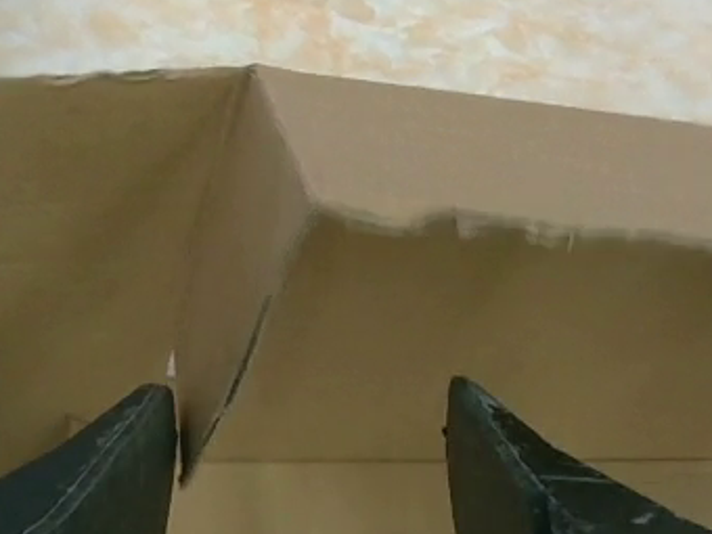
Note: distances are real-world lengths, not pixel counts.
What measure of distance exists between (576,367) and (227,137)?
0.149 m

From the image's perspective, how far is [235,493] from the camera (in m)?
0.297

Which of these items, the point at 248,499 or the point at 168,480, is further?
the point at 248,499

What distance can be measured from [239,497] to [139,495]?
0.187 meters

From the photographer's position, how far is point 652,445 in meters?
0.328

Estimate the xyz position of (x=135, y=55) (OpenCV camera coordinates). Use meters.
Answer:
(-0.109, -0.104, 0.398)

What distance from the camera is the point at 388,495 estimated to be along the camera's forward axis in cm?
31.4

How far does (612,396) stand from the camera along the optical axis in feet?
0.951

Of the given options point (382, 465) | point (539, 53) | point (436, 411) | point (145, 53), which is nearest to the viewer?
point (436, 411)

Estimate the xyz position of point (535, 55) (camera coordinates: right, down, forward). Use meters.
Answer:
(0.104, -0.124, 0.493)

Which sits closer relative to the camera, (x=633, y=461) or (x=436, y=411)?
(x=436, y=411)

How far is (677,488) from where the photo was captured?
0.337m

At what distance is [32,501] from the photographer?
87 millimetres

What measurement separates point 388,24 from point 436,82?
0.047 m

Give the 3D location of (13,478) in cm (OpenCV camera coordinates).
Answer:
(-4.1, 2.5, 9.5)

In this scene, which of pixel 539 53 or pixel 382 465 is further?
pixel 539 53

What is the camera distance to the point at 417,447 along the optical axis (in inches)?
12.27

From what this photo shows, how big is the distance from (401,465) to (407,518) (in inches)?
0.80

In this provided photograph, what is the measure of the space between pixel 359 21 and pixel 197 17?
9.1 cm

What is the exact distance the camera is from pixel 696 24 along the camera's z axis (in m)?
0.563

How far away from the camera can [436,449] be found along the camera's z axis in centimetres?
31.4

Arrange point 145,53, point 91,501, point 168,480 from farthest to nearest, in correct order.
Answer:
point 145,53 > point 168,480 > point 91,501

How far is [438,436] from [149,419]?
19.3 cm
